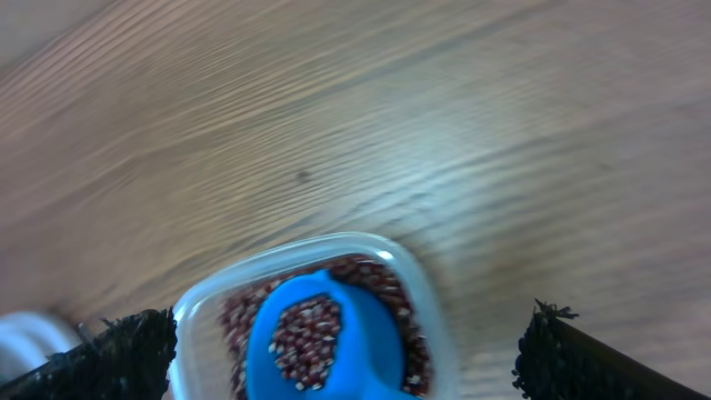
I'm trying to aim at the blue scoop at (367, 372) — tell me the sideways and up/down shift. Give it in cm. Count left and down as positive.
[-0.7, 7.1]

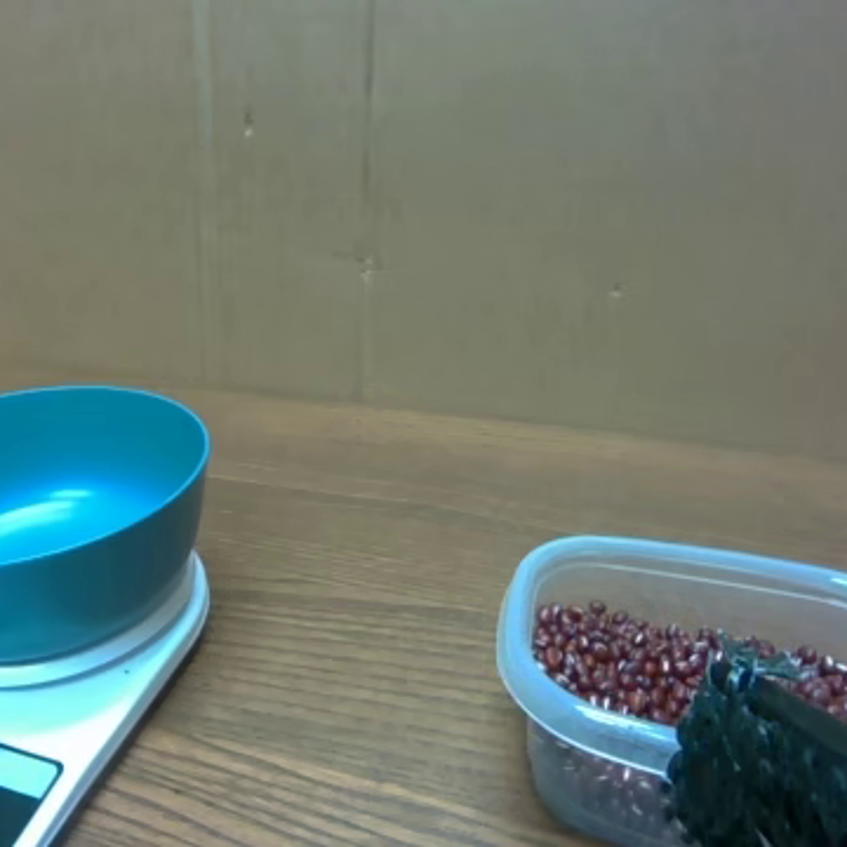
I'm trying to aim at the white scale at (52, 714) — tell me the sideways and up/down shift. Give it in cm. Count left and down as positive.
[11.4, 17.0]

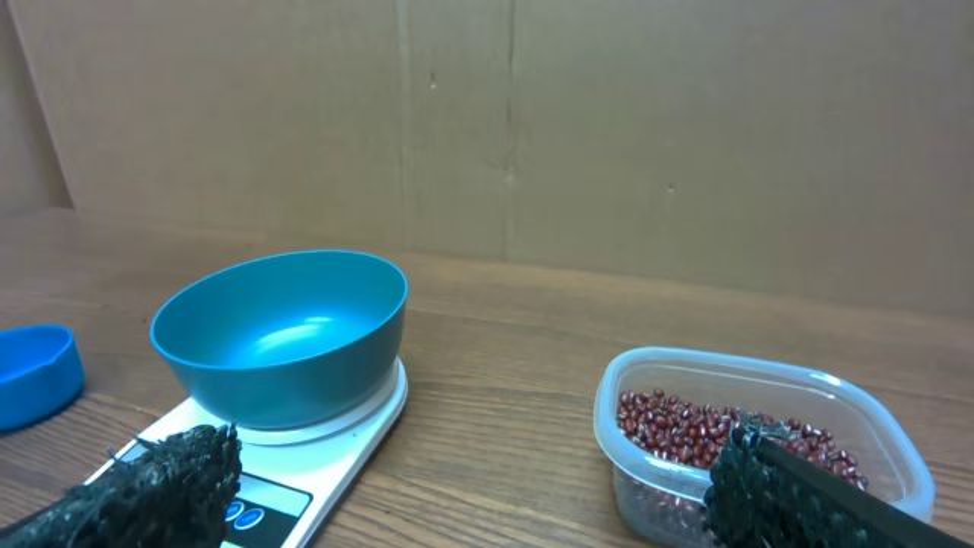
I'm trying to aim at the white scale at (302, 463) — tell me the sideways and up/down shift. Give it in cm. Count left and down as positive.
[11.6, 16.9]

